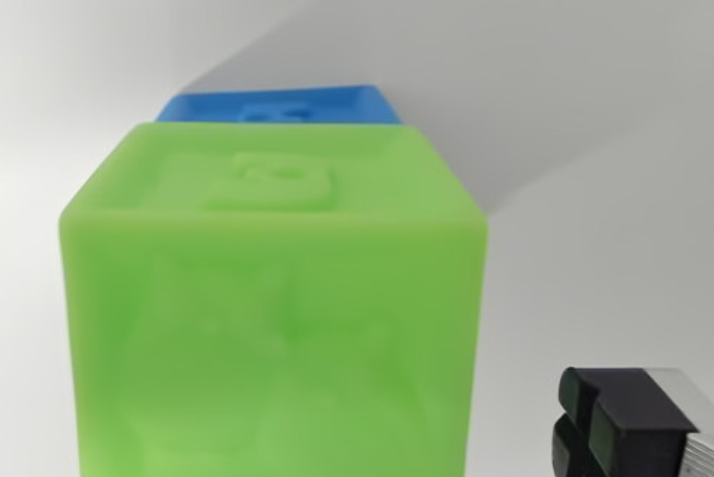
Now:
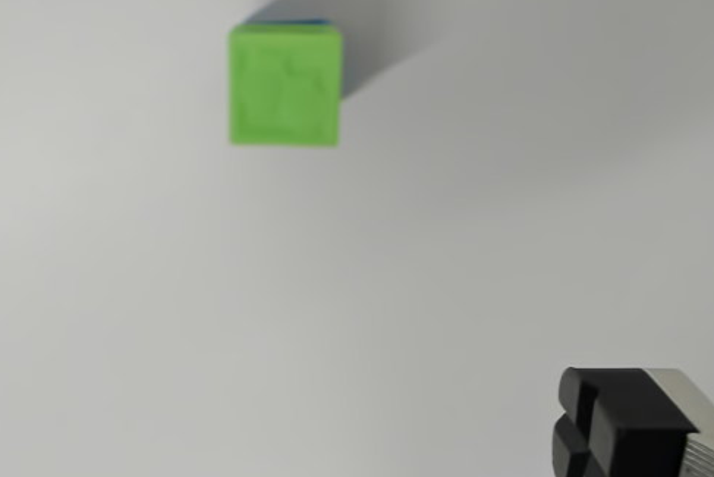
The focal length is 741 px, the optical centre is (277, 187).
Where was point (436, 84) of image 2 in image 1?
[620, 225]
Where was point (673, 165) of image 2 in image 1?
out of view
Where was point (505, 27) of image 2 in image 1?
out of view
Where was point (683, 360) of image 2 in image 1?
out of view
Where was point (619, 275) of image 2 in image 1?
out of view
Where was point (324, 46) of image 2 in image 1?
[418, 252]
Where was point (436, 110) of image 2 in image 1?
[616, 281]
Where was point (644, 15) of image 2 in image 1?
out of view
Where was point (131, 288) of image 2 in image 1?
out of view
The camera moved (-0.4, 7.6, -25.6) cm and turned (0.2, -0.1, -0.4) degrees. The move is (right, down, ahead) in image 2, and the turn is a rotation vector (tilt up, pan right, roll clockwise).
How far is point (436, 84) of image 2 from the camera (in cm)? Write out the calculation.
Match in image 1: (620, 225)
Lens distortion: small
Corrected for the turn = (620, 225) rotated by (-0.2, 0.1, 0.4) degrees = (621, 230)
Disparity in x = 621 - 436 = 185 px
Pixels from centre = 621 - 277 = 344 px
Depth = (focal length * move right - pixels from centre * move ahead) / disparity = (741 * (-0.4) - 344 * (-25.6)) / 185 = (-296.4 - (-8806.4)) / 185 = 8510 / 185 = 46.0 cm
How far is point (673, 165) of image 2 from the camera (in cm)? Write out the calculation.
Match in image 1: out of view, so can't triangulate
Estimated depth ~ 47.3 cm
